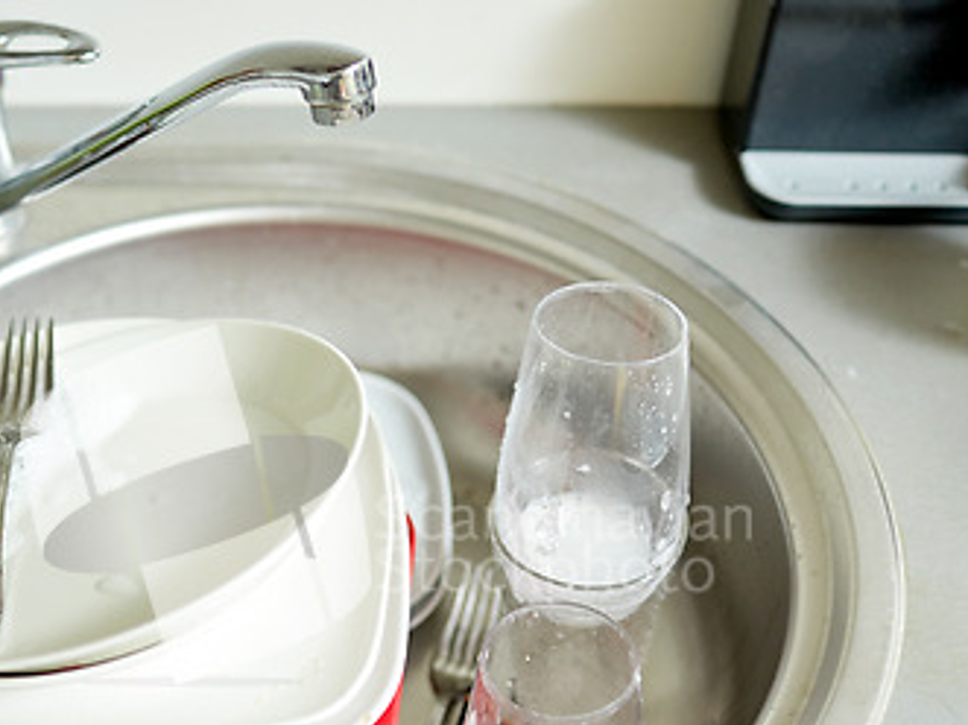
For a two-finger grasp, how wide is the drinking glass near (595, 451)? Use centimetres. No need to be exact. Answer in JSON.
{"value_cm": 8}
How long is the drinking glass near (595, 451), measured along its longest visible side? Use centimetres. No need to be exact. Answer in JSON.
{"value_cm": 14}
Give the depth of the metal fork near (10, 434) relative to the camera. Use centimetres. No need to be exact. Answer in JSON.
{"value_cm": 89}
